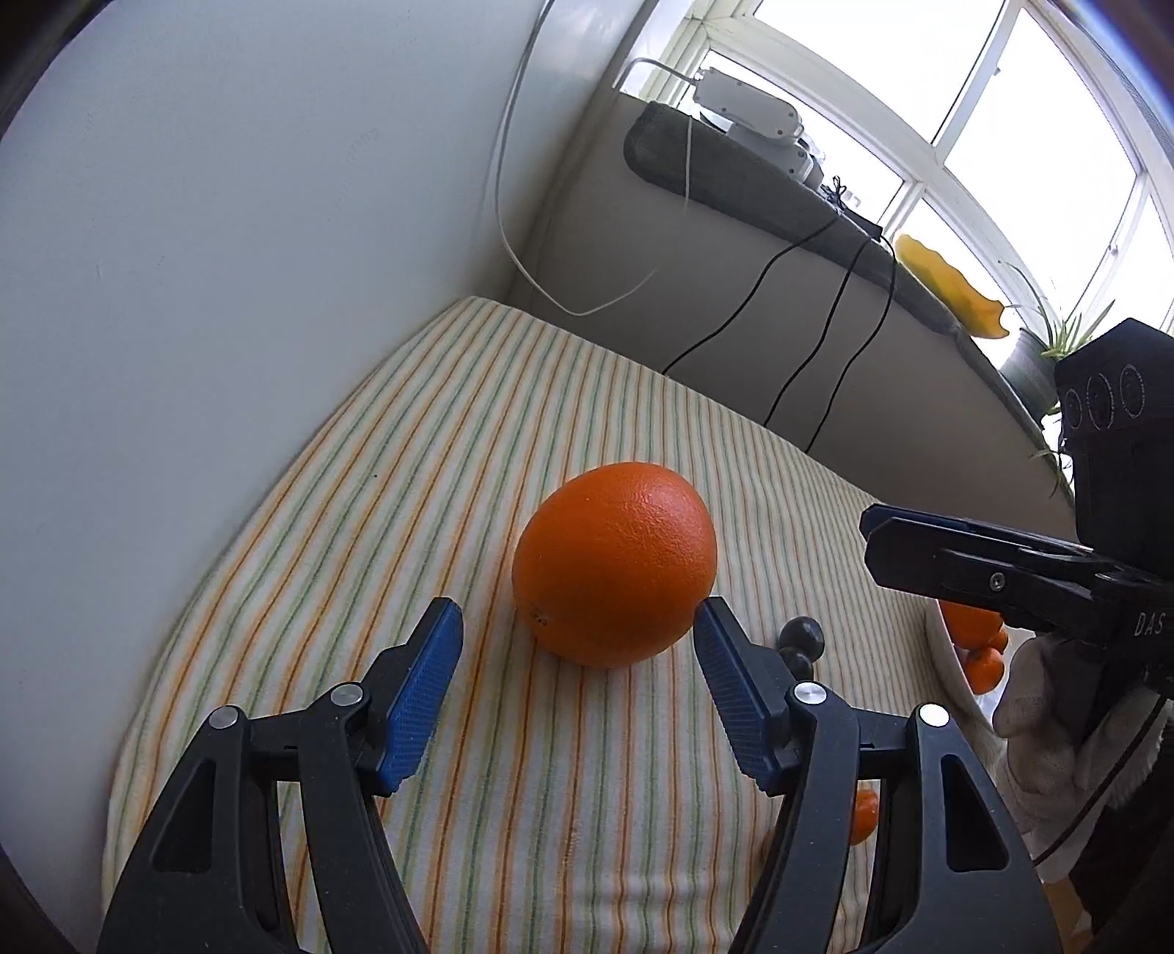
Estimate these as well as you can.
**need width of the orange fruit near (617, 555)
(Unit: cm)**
about 6.7 cm

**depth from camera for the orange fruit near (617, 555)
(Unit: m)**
about 0.122 m

